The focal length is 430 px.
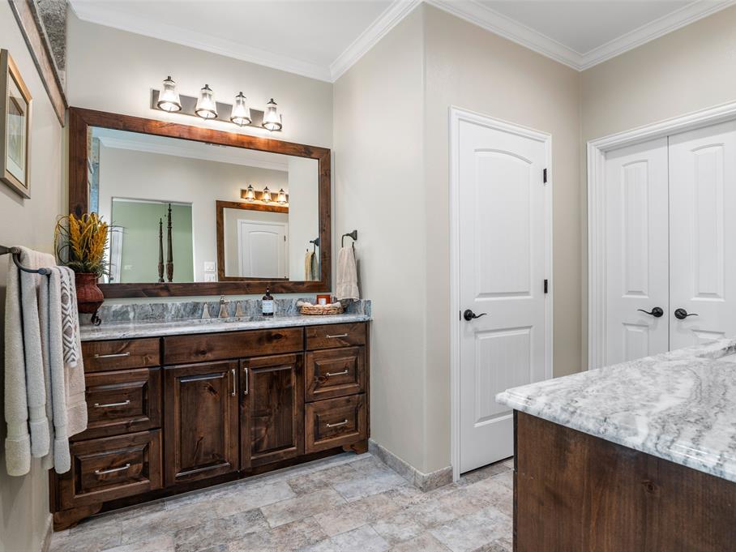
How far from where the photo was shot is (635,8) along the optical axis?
2539 millimetres

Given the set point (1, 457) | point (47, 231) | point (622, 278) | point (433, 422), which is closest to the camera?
point (1, 457)

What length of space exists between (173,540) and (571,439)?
1934 mm

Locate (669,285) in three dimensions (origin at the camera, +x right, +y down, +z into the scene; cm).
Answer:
(192, 6, 272)

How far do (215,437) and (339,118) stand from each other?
235 centimetres

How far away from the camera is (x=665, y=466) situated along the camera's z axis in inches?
26.9

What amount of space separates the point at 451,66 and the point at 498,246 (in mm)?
1109

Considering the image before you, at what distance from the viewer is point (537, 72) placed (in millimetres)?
2895

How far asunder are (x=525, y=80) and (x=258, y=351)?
95.7 inches

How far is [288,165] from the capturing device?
10.5ft

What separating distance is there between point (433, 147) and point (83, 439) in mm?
2314

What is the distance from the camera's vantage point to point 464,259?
2.56 metres

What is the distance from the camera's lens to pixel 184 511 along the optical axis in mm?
2216

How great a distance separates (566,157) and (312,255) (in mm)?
1975

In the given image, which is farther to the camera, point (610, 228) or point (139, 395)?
point (610, 228)

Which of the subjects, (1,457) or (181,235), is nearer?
(1,457)

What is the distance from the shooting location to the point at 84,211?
8.26 feet

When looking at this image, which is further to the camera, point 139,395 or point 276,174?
point 276,174

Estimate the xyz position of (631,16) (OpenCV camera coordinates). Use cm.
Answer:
(161, -159, 261)

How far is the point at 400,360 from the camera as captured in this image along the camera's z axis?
263 centimetres

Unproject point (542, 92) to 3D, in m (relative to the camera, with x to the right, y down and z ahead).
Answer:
(1.19, -1.26, 2.92)

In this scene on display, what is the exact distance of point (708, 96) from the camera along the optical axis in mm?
2462

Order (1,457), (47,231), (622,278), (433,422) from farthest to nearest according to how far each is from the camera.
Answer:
(622,278) → (433,422) → (47,231) → (1,457)
